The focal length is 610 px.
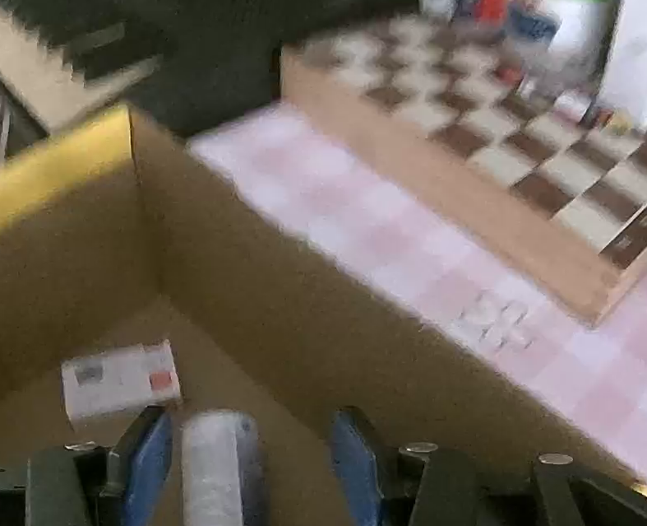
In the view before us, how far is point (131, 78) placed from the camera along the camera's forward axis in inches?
17.98

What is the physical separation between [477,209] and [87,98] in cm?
30.4

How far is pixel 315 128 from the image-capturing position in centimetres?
43.7

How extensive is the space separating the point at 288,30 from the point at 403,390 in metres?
0.351

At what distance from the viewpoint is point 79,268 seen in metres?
0.266

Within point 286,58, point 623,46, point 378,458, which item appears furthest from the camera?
point 286,58

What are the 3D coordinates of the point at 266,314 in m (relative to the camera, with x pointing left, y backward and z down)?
(0.022, -0.239, 0.020)

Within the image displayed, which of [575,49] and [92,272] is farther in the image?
[575,49]

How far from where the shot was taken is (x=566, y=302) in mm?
323

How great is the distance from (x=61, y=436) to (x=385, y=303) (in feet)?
0.571

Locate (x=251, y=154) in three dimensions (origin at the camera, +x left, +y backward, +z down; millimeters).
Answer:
(49, -419, -75)

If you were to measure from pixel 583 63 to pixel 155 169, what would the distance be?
397 mm

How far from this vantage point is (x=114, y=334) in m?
0.302

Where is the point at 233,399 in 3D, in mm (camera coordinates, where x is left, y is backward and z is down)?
(41, -280, 64)

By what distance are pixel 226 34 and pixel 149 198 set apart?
0.840ft

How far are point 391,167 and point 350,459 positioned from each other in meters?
0.299

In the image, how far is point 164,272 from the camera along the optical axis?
0.983ft

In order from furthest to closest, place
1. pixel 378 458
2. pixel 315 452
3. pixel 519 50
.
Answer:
pixel 519 50
pixel 315 452
pixel 378 458

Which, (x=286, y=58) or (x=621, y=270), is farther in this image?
(x=286, y=58)

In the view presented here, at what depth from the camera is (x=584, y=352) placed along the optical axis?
1.009 ft

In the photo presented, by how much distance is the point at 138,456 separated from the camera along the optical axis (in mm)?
100

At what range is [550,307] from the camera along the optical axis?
0.327 meters
